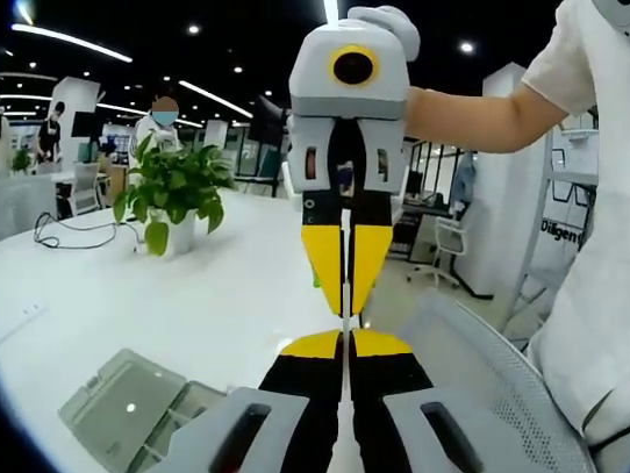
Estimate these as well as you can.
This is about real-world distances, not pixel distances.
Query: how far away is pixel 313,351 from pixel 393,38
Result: about 0.162 m
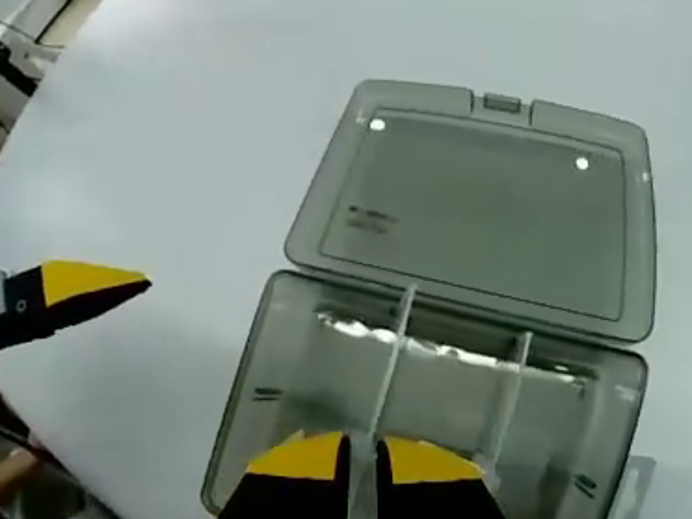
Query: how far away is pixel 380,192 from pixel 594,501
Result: about 0.169 m
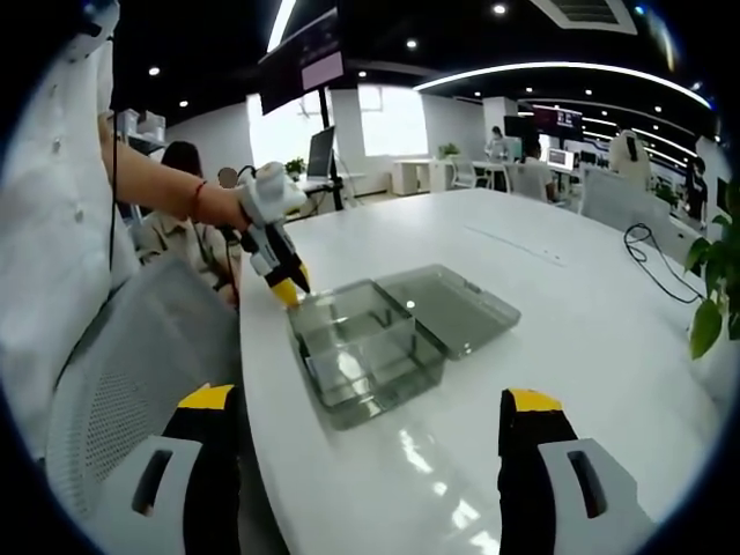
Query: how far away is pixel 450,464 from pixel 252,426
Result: about 0.184 m
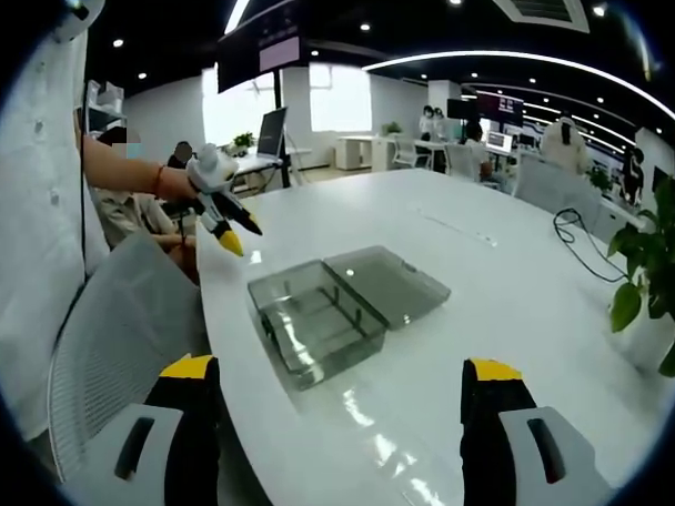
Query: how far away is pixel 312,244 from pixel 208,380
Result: about 0.428 m
